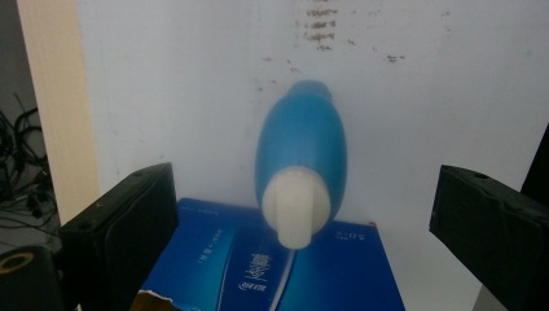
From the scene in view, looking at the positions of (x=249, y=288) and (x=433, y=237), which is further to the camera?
(x=433, y=237)

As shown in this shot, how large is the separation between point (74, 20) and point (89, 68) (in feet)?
0.170

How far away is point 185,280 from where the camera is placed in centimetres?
22.5

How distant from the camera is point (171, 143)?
33.9cm

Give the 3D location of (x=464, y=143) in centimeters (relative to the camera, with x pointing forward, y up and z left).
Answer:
(29.5, 1.3, -20.0)

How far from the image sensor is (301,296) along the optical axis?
0.226m

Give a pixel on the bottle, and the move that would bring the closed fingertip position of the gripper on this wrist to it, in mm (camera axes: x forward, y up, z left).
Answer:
(302, 147), offset (26, 12, -4)

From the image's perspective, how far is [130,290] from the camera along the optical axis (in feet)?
0.231

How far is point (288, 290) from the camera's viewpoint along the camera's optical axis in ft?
0.751

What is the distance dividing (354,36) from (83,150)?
36.6 centimetres

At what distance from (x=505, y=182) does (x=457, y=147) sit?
67mm

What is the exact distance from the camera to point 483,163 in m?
0.298

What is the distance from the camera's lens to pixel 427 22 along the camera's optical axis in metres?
0.266

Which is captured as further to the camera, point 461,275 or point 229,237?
point 461,275

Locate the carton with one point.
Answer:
[272, 266]

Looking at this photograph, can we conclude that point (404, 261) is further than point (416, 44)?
Yes

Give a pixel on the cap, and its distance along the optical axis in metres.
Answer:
(294, 206), 0.123 metres

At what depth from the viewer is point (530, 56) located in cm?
26.4

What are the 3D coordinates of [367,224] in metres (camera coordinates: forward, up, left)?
(0.335, -0.082, -0.110)

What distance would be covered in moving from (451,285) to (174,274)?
0.331 meters
